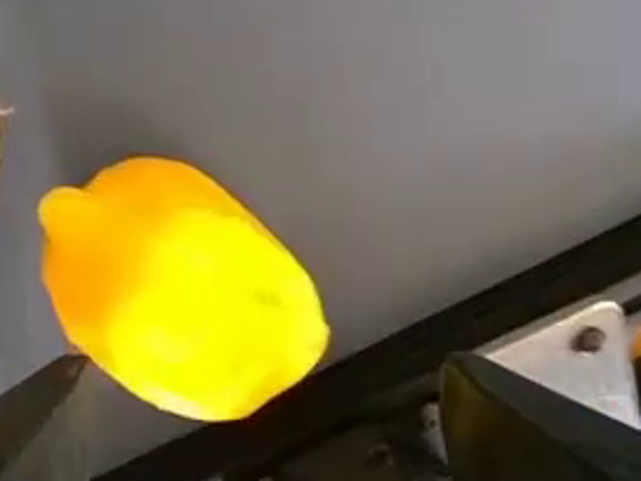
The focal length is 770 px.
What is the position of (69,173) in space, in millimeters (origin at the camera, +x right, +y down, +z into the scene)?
(-56, -15, 164)

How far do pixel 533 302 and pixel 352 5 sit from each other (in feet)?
0.29

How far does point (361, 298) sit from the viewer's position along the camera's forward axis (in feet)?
0.65

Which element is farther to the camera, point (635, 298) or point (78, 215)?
point (635, 298)

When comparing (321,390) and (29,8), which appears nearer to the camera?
(29,8)

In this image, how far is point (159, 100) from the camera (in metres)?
0.16

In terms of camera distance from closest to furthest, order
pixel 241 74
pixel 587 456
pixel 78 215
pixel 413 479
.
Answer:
pixel 587 456 → pixel 78 215 → pixel 241 74 → pixel 413 479

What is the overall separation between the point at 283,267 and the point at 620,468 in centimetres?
8.9

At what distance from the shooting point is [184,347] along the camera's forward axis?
146 mm

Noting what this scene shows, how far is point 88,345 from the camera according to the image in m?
0.15

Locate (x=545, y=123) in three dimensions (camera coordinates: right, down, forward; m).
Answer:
(0.052, -0.027, 0.190)

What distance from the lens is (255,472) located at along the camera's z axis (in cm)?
20.1

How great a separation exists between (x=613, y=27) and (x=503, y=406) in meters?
0.12

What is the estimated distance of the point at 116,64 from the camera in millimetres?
156

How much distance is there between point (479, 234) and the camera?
199 millimetres

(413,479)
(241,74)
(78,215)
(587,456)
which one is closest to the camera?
(587,456)

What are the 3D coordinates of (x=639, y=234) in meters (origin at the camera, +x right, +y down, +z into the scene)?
(0.079, -0.001, 0.205)

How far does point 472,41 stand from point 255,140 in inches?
2.04

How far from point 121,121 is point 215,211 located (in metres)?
0.03

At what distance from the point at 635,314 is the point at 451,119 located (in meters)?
0.07

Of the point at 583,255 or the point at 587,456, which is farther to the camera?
the point at 583,255

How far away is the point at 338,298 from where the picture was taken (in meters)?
0.20

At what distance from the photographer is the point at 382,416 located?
20.1 centimetres
